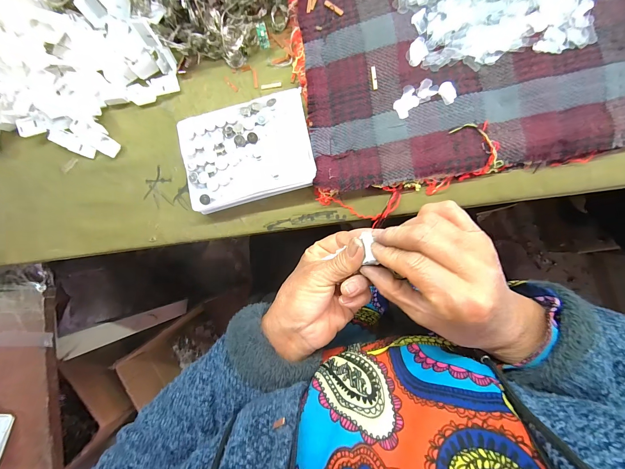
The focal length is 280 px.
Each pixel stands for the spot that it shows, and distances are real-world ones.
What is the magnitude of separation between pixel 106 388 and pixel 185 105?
0.98m

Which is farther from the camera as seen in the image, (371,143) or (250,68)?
(250,68)

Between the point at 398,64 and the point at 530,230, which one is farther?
the point at 530,230

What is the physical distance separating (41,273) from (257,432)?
387 millimetres

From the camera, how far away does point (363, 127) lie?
264 millimetres

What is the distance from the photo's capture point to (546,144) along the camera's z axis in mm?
240

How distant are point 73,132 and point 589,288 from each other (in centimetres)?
132.3

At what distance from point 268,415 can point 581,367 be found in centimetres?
22.3

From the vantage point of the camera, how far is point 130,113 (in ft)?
1.04

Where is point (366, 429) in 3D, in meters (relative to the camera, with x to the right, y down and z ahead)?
(0.037, 0.133, 0.190)

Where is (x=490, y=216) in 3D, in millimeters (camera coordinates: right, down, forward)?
(646, -65, 1011)

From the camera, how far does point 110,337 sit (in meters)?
0.54

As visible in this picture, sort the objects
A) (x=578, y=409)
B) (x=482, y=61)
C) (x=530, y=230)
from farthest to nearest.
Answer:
(x=530, y=230) > (x=482, y=61) > (x=578, y=409)

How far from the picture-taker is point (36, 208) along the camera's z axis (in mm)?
332

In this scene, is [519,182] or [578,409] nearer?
[578,409]

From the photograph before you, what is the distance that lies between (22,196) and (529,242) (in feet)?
4.16

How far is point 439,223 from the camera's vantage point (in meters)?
0.19

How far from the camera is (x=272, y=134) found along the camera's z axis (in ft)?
0.90

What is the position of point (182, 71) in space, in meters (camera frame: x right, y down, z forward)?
(-0.142, -0.178, 0.304)

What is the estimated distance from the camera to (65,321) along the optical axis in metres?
0.92

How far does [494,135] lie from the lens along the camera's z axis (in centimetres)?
24.9

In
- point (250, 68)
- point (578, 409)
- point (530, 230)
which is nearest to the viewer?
point (578, 409)

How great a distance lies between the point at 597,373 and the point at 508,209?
0.94m
